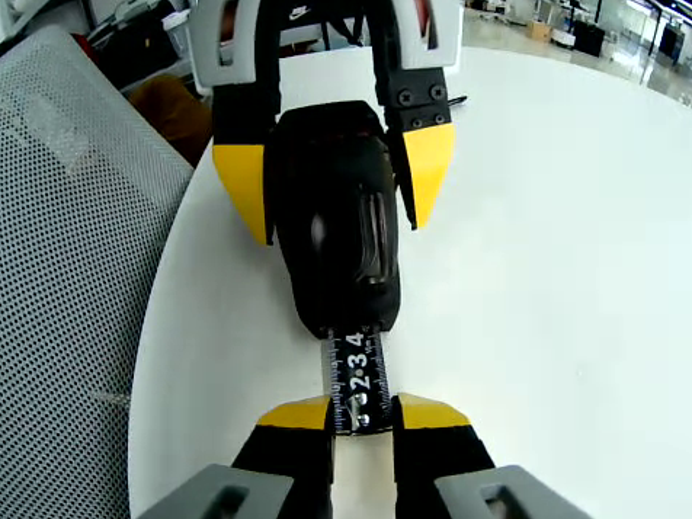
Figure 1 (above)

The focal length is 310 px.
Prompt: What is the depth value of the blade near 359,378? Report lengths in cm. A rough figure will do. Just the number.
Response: 12

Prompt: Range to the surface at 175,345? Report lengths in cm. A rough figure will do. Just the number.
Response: 15

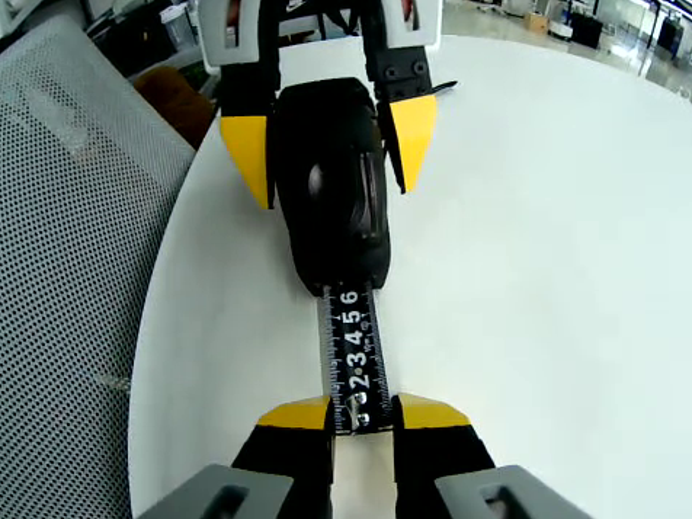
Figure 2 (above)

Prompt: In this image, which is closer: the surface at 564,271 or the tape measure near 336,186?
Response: tape measure near 336,186

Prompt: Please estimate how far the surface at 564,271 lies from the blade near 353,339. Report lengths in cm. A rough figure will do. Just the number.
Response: 13

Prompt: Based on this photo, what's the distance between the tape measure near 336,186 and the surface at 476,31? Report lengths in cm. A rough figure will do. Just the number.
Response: 359

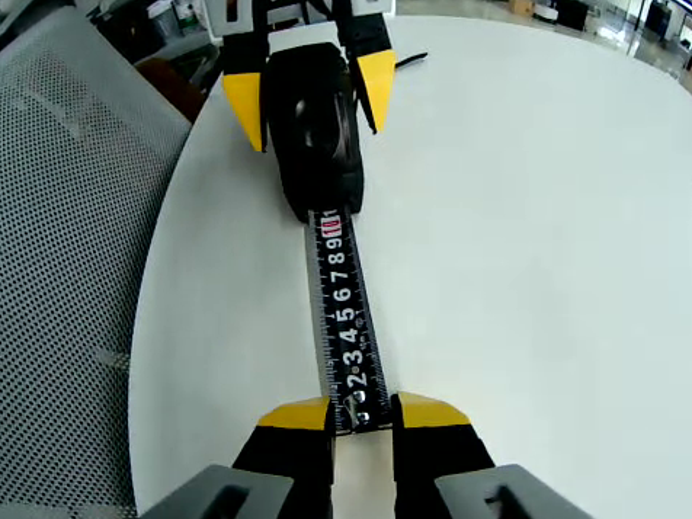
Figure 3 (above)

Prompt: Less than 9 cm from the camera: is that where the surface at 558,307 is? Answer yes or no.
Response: no

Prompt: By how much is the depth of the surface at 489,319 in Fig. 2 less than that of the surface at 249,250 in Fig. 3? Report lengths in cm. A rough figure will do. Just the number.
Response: 3

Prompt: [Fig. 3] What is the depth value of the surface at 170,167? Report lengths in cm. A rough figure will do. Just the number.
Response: 24

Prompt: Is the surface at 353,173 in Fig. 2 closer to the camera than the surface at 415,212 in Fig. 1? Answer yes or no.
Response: yes

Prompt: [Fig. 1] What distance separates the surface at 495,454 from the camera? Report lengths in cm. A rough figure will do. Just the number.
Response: 10

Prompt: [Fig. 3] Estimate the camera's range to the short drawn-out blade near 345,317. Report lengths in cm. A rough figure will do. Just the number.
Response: 13

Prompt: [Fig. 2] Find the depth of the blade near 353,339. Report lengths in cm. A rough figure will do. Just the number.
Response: 13

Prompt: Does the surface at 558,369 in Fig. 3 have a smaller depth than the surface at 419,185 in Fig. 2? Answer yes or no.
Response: yes

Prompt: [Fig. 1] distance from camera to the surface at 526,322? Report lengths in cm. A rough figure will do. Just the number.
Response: 14

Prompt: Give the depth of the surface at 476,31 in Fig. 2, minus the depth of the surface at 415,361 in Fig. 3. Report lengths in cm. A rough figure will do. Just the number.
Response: 227

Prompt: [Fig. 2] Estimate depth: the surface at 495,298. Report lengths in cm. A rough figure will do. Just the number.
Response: 15

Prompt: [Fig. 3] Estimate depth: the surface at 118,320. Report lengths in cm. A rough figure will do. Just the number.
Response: 17

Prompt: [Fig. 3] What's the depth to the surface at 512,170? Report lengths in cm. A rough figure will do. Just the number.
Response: 19

